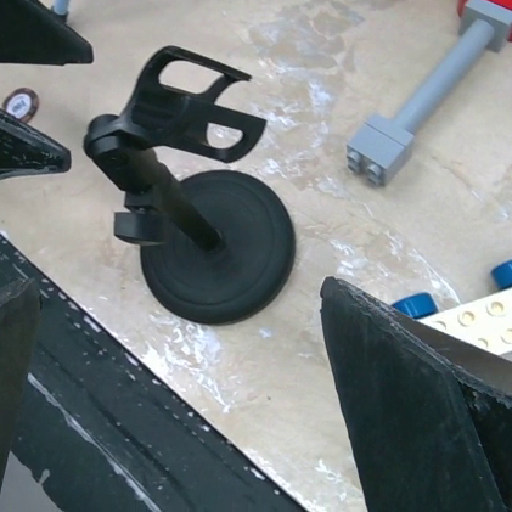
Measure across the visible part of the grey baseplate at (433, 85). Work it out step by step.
Physical size ≈ 14.0 cm
Endpoints: (359, 173), (500, 6)
Size in pixels = √((500 − 359)² + (173 − 6)²) = 219 px
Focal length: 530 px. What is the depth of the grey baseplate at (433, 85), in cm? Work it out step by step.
Depth = focal length × physical size ÷ size in pixels = 530 × 14.0 ÷ 219 = 33.9 cm
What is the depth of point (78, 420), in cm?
38.2
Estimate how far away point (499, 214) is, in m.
0.335
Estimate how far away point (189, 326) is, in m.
0.380
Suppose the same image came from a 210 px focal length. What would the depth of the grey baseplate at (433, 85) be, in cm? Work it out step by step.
Depth = focal length × physical size ÷ size in pixels = 210 × 14.0 ÷ 219 = 13.4 cm
